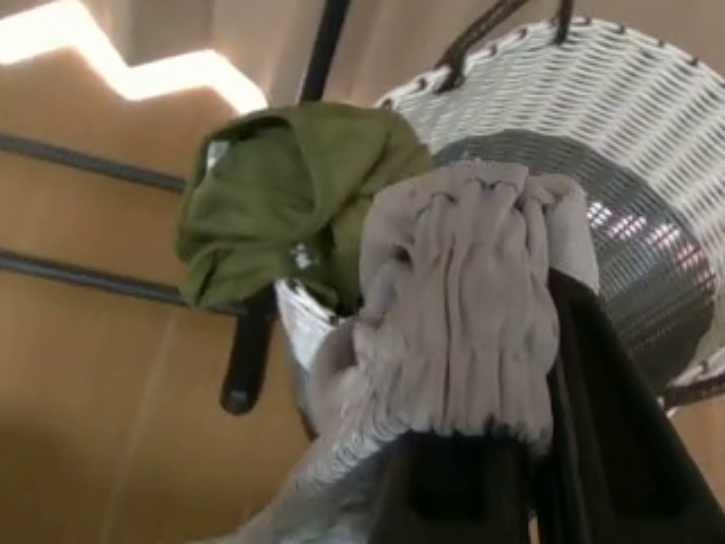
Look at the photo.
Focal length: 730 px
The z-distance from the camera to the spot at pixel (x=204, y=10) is 99.7 cm.
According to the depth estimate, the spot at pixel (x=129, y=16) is 98.7 cm from the camera.
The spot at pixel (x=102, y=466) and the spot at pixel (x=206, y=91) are 49.1 cm apart.
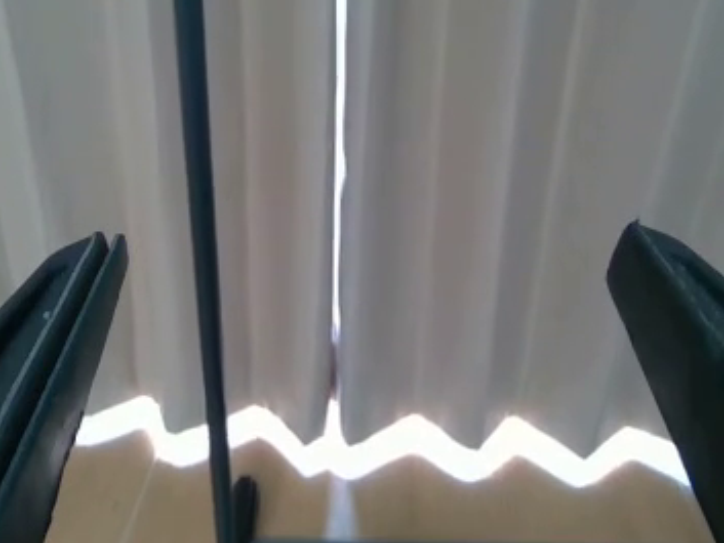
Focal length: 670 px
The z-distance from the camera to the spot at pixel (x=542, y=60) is 77.0 cm.
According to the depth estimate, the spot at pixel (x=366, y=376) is 100.1 cm from the camera.
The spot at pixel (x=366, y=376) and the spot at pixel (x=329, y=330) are 9.3 cm apart.
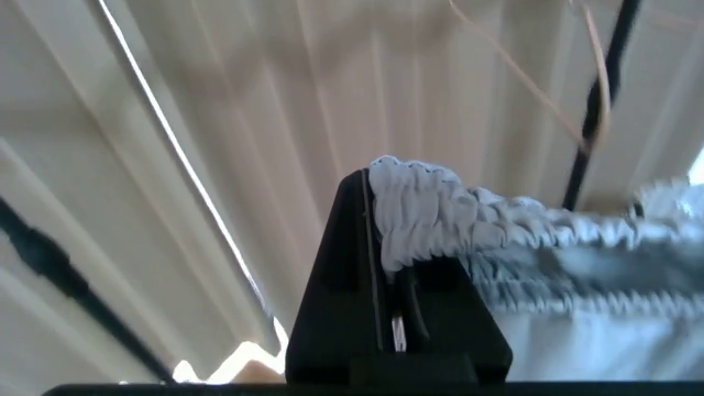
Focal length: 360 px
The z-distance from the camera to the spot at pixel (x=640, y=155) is 99.7 cm.
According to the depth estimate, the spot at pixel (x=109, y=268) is 77.3 cm from the camera.
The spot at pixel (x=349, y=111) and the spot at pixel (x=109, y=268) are 62.3 cm apart.
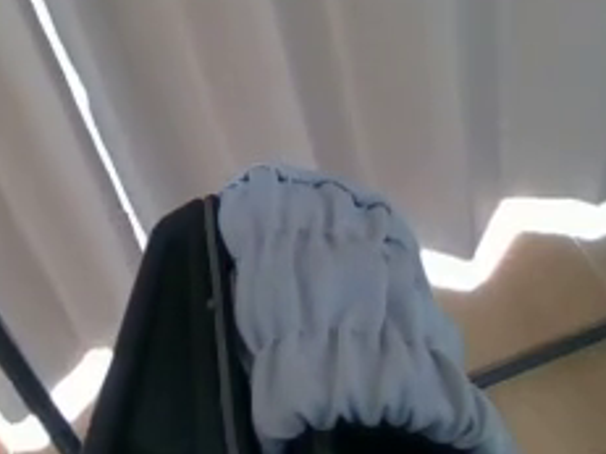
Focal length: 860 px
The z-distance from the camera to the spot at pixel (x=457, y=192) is 108.0 cm.
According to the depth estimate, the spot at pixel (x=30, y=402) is 66.3 cm from the camera.
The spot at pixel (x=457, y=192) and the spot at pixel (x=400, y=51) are 22.6 cm apart.
